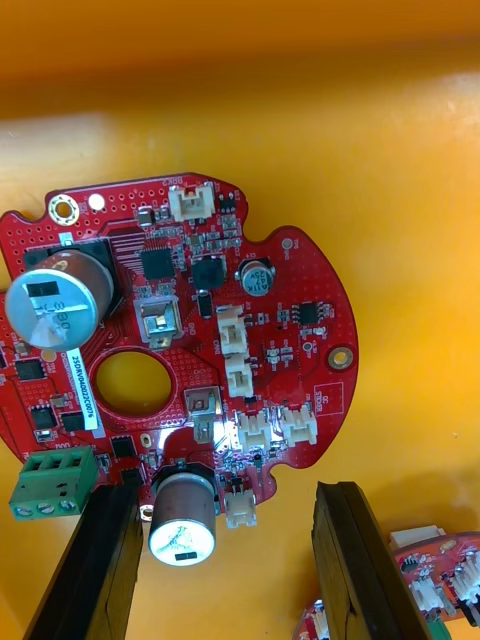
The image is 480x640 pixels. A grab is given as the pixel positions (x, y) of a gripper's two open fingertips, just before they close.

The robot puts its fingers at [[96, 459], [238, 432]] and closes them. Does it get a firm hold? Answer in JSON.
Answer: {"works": false, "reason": "misses"}

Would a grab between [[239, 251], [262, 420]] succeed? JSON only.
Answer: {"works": false, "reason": "misses"}

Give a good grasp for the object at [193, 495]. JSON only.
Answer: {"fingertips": [[112, 502], [254, 499]]}

